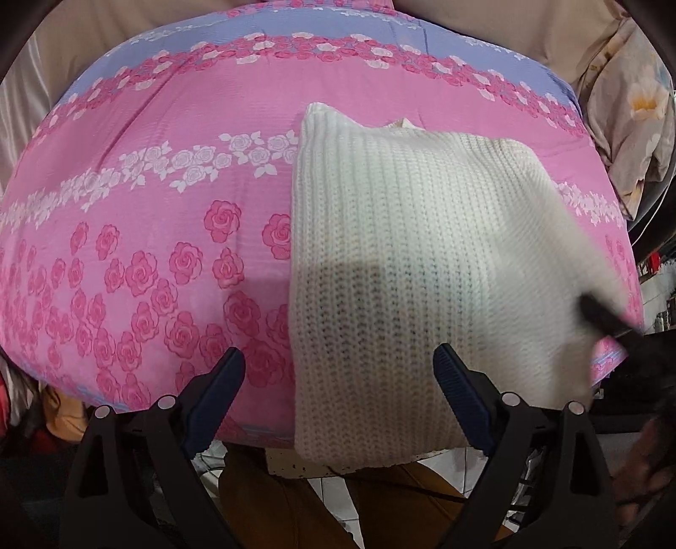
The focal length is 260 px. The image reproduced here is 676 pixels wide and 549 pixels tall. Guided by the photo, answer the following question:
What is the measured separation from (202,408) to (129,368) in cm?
16.1

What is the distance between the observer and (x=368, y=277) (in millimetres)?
122

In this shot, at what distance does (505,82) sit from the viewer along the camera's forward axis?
1.115ft

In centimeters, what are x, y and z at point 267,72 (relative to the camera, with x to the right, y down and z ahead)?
(-9.6, -27.8, 26.6)

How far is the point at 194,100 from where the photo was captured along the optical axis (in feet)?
0.80

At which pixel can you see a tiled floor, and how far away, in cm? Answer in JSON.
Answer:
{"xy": [333, 485], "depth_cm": 69.4}

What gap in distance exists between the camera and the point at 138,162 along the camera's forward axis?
21.1 cm

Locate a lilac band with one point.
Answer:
(295, 30)

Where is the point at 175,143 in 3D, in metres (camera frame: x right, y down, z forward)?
(-0.180, -0.148, 0.223)

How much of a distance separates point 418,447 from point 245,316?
146mm

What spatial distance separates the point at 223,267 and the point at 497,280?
193 mm

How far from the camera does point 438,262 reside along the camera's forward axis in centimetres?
12.5

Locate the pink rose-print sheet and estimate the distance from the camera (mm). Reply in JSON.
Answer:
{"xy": [160, 236], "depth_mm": 194}

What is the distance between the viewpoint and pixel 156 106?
23.7 centimetres

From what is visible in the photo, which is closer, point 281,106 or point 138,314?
point 138,314

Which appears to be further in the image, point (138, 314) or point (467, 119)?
point (467, 119)

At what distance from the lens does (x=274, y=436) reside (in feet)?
0.54

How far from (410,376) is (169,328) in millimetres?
180

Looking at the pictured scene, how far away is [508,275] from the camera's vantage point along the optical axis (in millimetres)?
131

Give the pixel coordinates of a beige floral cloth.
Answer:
[625,110]

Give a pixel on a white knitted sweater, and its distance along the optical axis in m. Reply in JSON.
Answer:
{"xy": [405, 270], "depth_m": 0.123}

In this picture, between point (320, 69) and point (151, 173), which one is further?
point (320, 69)
